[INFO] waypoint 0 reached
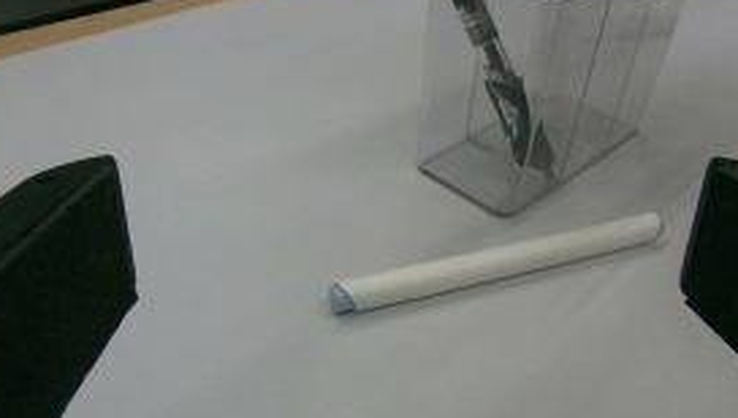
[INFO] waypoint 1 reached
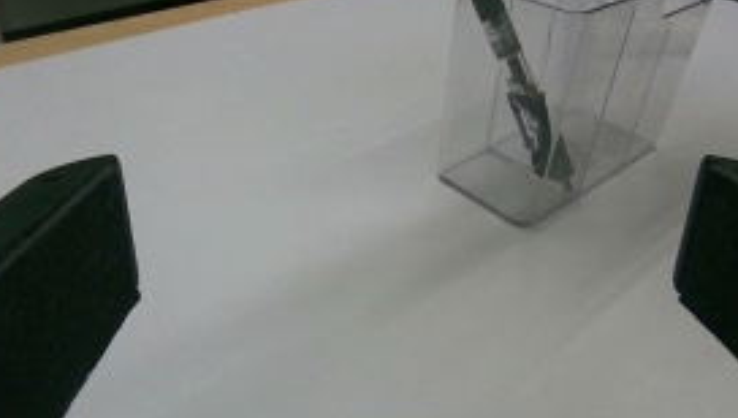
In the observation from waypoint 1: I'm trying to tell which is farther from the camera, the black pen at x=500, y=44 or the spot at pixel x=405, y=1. The spot at pixel x=405, y=1 is more distant.
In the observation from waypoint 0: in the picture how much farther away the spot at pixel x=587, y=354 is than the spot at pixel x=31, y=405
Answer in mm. Looks like 139 millimetres.
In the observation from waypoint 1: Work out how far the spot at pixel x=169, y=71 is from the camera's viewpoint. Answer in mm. Around 403 millimetres.
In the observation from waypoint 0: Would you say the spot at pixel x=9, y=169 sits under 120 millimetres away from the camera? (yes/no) No
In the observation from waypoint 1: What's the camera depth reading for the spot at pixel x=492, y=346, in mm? The depth is 219 millimetres.
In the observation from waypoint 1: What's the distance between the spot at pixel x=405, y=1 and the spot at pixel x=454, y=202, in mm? I get 314 millimetres.
